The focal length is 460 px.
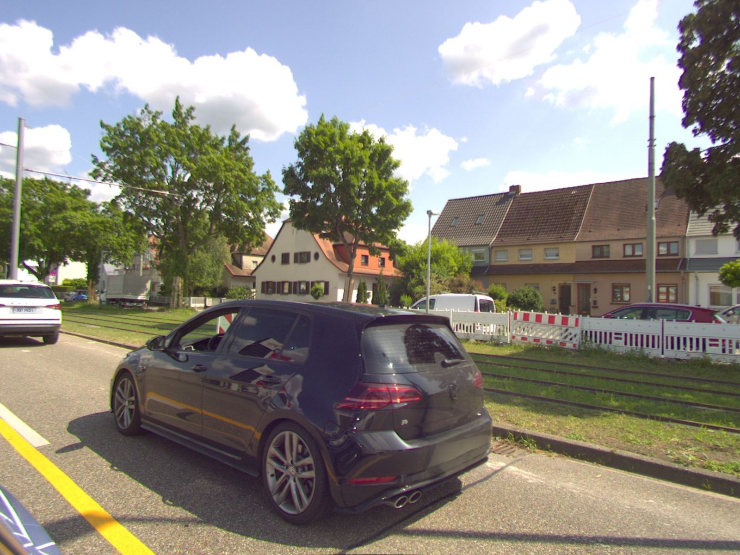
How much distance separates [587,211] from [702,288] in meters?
9.39

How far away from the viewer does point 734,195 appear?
442 inches

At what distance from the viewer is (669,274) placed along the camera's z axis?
89.7 feet

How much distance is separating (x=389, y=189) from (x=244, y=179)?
1508cm

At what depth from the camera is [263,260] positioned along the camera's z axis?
184ft

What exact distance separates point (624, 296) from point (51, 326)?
99.3 feet

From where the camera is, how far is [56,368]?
8563 millimetres

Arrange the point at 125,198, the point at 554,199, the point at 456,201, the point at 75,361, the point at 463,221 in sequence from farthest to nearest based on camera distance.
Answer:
the point at 456,201
the point at 463,221
the point at 554,199
the point at 125,198
the point at 75,361

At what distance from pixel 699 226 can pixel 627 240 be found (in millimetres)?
3822

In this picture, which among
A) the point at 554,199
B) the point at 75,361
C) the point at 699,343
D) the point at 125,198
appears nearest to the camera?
the point at 75,361

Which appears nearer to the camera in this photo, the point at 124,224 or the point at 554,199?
the point at 554,199

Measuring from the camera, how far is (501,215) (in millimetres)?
37906

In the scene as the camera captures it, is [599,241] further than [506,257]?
No

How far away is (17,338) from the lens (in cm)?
1051

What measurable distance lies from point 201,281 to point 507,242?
31.0 meters

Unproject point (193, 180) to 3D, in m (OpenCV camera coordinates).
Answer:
(-12.10, -6.52, 31.80)

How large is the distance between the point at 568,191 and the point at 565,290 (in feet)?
29.3

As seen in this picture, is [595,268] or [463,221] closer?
[595,268]

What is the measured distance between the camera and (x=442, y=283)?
100ft

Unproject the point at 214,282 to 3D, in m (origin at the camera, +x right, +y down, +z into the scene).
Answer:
(-18.30, 0.52, 54.63)

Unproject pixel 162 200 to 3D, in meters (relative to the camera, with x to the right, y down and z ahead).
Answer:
(-16.28, -5.84, 36.38)

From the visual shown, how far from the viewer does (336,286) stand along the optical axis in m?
40.9

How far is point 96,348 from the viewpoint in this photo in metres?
11.9
